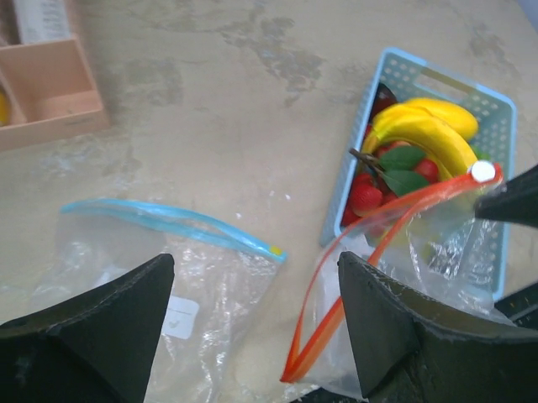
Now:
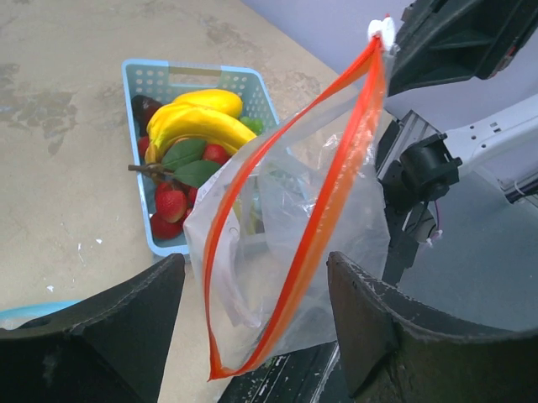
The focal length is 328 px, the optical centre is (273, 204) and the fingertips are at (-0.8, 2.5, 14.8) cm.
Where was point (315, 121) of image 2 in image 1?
out of view
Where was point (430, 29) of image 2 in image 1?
out of view
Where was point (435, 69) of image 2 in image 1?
out of view
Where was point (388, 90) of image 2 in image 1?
out of view
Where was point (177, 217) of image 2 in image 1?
[365, 214]
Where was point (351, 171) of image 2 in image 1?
out of view
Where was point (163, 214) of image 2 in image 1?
[354, 204]
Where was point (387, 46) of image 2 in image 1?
out of view
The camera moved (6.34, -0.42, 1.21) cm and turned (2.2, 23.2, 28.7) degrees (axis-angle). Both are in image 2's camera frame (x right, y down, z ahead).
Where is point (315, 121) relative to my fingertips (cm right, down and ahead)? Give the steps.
In image 1: out of view, so can't triangulate
Depth ≈ 17.2 cm
Right of the camera = (x - centre x) * depth / focal length = (315 - 273) * 17.2 / 328 = 2.2 cm
Down from the camera = (y - centre y) * depth / focal length = (121 - 204) * 17.2 / 328 = -4.4 cm
From the fingertips = (right, down, depth) - fingertips = (2.2, -4.4, 17.2) - (-0.8, 2.5, 14.8) = (3.0, -6.9, 2.4) cm
Between the fingers? no
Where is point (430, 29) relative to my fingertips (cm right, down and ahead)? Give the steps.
In image 1: out of view, so can't triangulate
Depth ≈ 17.2 cm
Right of the camera ≈ 8.4 cm
Down from the camera ≈ -9.3 cm
From the fingertips = (right, down, depth) - fingertips = (8.4, -9.3, 17.2) - (-0.8, 2.5, 14.8) = (9.2, -11.8, 2.4) cm
Between the fingers? no
